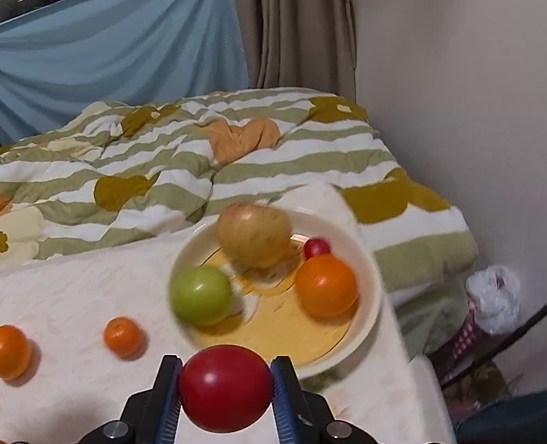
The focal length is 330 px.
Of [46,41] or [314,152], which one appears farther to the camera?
[46,41]

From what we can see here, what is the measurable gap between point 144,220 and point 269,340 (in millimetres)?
425

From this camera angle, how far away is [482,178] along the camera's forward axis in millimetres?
707

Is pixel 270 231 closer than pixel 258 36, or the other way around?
pixel 270 231

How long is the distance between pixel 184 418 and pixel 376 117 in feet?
4.024

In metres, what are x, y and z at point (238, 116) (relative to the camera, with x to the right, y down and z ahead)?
(-0.103, -0.350, 1.054)

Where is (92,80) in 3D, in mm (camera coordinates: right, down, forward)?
(-785, -691, 1274)

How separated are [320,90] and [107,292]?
1362 mm

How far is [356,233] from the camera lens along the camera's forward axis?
36.8 cm

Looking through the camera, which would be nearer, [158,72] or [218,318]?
[218,318]

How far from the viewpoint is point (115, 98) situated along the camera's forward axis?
1360mm

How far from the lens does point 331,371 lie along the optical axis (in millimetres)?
259

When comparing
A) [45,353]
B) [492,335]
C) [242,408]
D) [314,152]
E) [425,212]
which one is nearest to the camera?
[242,408]

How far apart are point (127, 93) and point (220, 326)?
1.424 meters

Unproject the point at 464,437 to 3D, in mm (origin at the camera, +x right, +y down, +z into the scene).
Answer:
(392, 382, 464)

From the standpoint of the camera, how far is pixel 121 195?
2.370 feet

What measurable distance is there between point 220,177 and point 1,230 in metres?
0.594

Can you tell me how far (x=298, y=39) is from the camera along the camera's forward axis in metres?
1.269

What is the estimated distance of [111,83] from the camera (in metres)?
1.312

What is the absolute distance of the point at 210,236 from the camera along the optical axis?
349mm

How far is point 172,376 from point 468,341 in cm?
82.7

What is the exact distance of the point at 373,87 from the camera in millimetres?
1157

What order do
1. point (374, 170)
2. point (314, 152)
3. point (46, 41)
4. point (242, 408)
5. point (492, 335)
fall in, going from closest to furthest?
point (242, 408)
point (492, 335)
point (374, 170)
point (314, 152)
point (46, 41)
